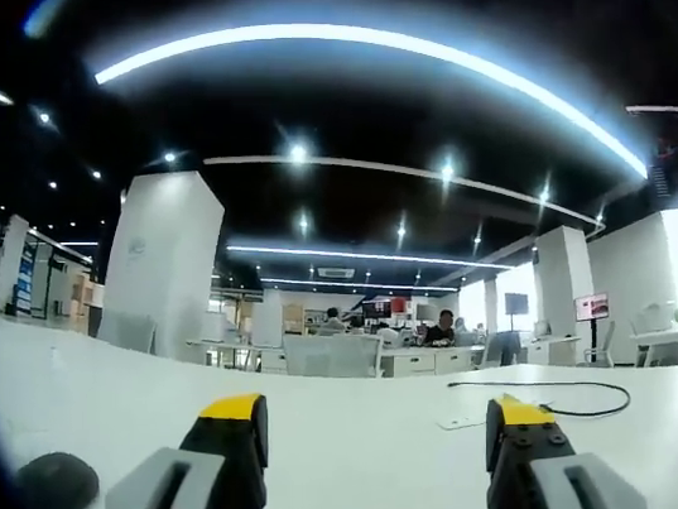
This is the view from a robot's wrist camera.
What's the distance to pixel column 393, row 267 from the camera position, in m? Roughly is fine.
about 6.06 m
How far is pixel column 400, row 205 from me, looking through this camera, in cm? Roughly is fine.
about 399 cm
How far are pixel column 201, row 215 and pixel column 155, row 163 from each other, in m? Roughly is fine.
about 0.93 m
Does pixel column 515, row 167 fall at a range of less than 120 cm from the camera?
nope
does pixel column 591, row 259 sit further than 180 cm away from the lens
yep
